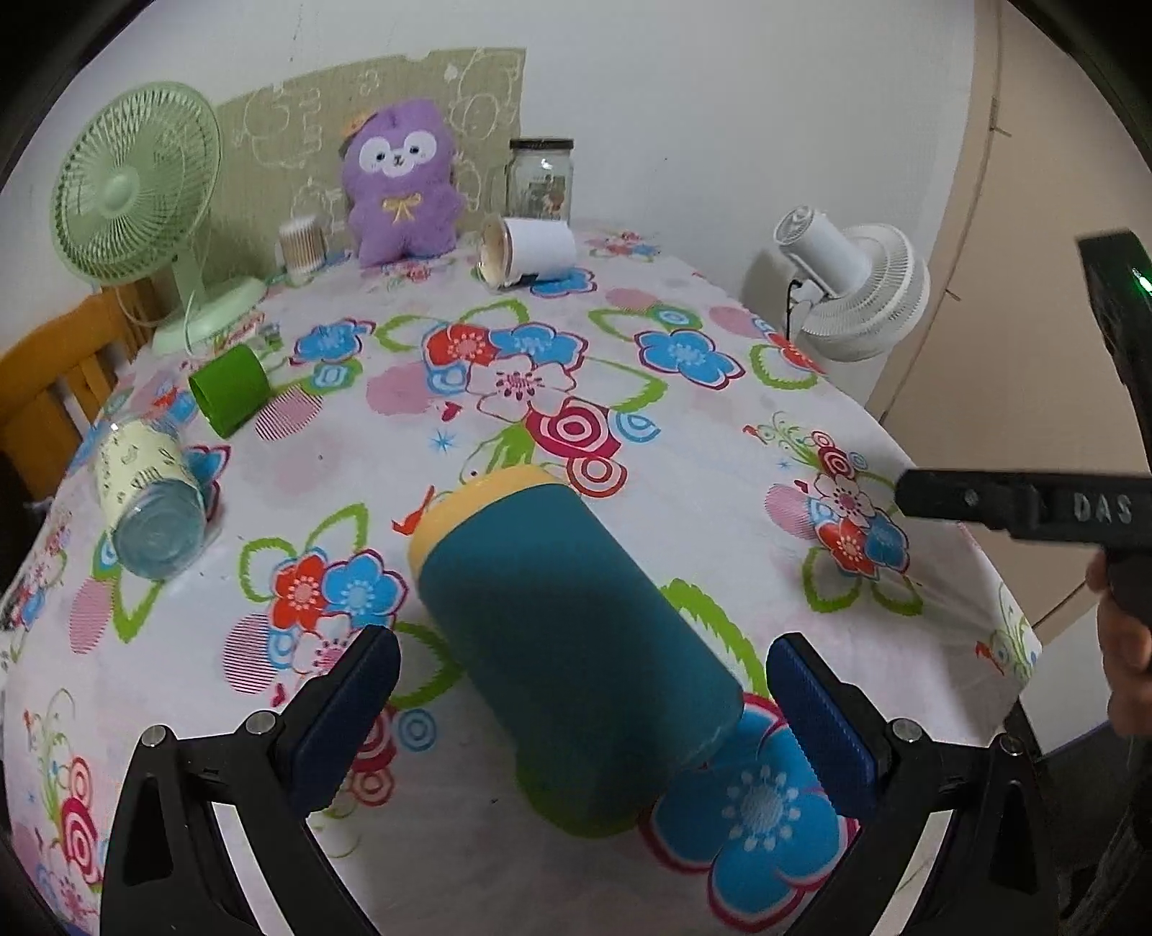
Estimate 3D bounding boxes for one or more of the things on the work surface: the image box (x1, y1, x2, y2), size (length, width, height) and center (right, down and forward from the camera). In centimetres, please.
teal cylindrical container: [410, 466, 742, 836]; [10.5, 6.2, 5.7]; [-0.7, 5.9, 12.7] cm

